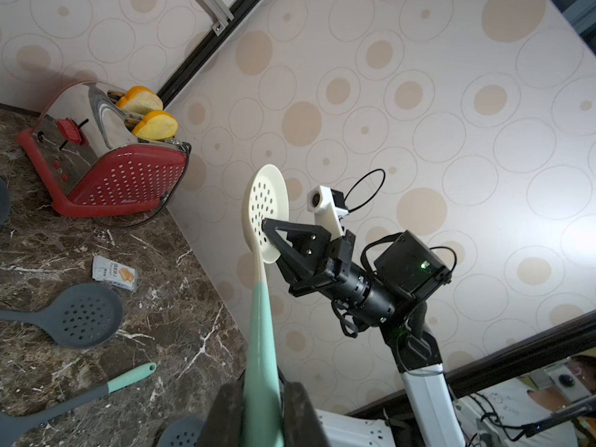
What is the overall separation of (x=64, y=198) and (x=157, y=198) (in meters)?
0.229

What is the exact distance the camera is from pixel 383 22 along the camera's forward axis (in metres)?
0.696

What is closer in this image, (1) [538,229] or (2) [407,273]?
(2) [407,273]

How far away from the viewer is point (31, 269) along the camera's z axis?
397 mm

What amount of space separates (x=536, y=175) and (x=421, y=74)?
0.307 meters

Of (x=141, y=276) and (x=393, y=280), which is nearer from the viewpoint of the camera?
(x=393, y=280)

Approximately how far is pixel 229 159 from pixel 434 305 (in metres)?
0.635

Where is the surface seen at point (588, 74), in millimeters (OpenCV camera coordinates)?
(544, -264, 635)

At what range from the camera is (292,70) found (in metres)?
0.749

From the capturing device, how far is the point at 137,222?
657 mm

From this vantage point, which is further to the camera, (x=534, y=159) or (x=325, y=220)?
(x=534, y=159)

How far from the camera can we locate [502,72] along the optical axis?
0.661 m

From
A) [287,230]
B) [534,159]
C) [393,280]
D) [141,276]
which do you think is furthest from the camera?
[534,159]

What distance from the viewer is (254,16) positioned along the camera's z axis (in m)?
0.759

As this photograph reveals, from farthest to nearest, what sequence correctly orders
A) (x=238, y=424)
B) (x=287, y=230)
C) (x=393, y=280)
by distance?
(x=393, y=280)
(x=287, y=230)
(x=238, y=424)

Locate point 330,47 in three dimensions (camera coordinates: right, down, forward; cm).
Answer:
(7.2, -39.7, 72.5)

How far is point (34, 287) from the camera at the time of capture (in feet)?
1.275

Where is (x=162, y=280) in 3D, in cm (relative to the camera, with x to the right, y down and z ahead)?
(-31.3, 12.4, 62.4)

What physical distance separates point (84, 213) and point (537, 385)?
39.77 inches

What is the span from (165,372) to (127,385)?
0.263 ft

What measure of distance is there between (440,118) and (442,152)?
0.229 feet

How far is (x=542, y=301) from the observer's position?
683 millimetres

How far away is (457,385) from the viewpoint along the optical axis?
711mm
